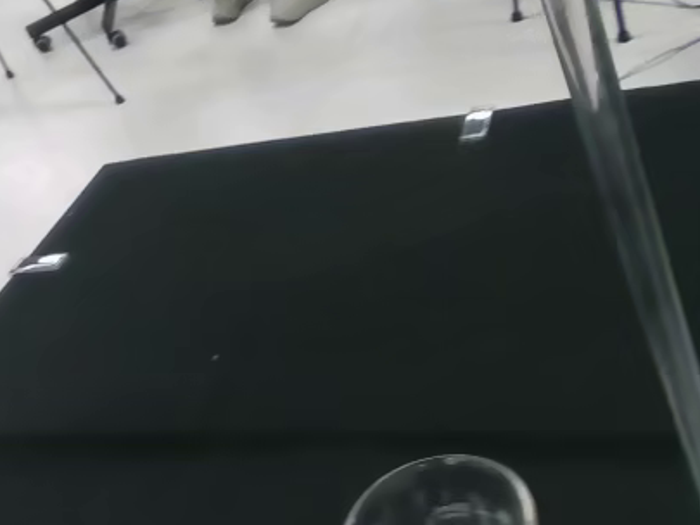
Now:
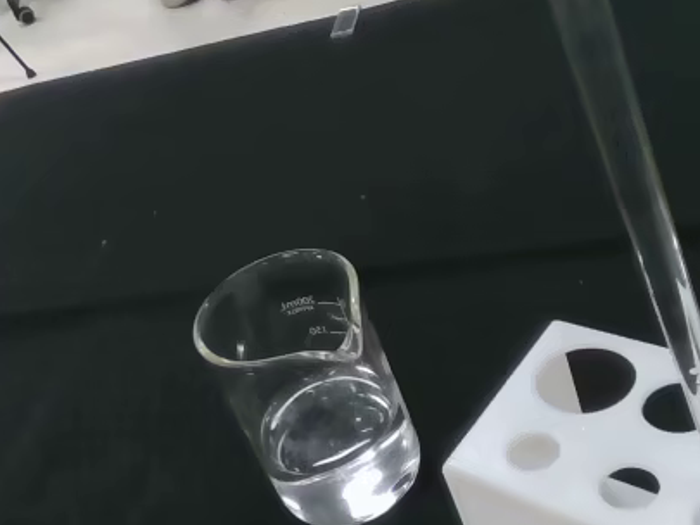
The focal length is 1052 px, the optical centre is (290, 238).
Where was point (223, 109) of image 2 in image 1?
[343, 212]
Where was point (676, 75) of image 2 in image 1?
out of view
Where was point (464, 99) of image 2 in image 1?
[612, 234]
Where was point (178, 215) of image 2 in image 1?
[295, 334]
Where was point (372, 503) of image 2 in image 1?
out of view
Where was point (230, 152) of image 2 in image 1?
[351, 266]
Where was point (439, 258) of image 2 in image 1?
[591, 432]
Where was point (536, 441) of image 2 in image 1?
out of view
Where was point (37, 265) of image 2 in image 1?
[143, 374]
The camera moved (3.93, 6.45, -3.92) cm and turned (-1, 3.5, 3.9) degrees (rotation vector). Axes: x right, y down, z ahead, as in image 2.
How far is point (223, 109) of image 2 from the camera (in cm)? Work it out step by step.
Same point in image 1: (343, 212)
Lens distortion: small
Without the rotation = (343, 212) rotated by (1, -3.5, -3.9) degrees = (276, 192)
Shift in y = 192 - 109 = 83 px
Pixels from centre = 192 - 238 = -46 px
Depth = (focal length · move down - pixels from centre · move ahead) / shift = (1052 · 6.45 - (-46) · (-3.92)) / 83 = (6785.4 - 180.32) / 83 = 6605.08 / 83 = 79.6 cm
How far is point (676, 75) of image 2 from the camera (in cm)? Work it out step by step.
Same point in image 1: out of view, so can't triangulate
Depth by eye ≈ 61.8 cm
